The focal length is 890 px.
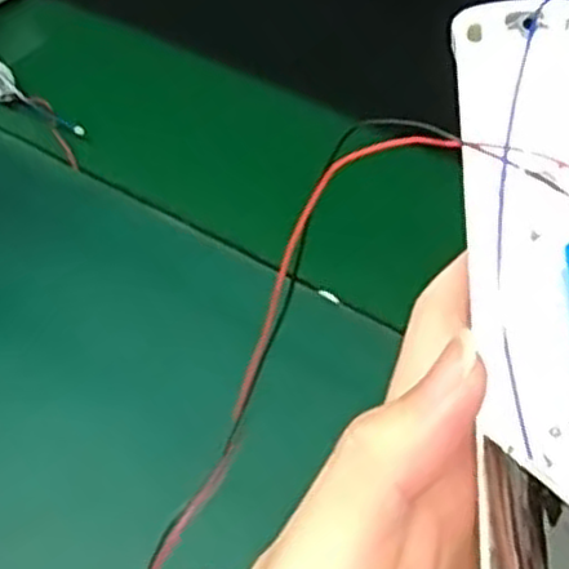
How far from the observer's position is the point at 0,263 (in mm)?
551

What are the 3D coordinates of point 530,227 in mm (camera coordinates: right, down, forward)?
(61, -14, 214)

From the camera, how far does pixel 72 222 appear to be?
0.561 metres

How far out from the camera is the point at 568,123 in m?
0.251

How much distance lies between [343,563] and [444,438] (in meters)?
0.030

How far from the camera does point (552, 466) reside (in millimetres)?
209

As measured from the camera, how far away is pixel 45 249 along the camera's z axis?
0.553 metres

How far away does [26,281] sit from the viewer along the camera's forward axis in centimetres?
54.3

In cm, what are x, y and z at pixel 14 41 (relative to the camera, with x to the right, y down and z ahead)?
(-22.2, -20.5, 77.8)

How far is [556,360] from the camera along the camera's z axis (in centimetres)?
21.1

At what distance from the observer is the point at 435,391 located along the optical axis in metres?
0.179

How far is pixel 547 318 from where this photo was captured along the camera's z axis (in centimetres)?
21.3

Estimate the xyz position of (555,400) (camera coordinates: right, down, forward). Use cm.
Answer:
(6.3, 2.7, 20.6)
